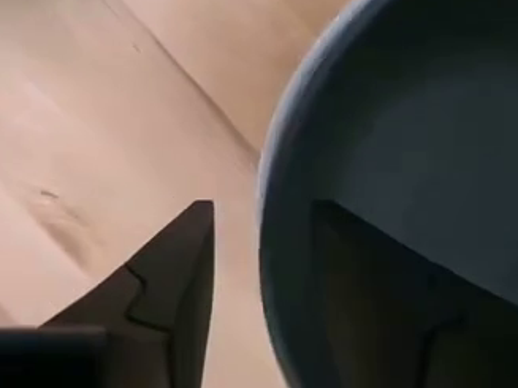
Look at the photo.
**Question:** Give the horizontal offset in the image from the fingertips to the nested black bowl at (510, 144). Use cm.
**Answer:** 8.3 cm right, roughly.

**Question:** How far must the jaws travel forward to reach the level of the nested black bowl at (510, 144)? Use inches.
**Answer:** Estimated 2.3 in.

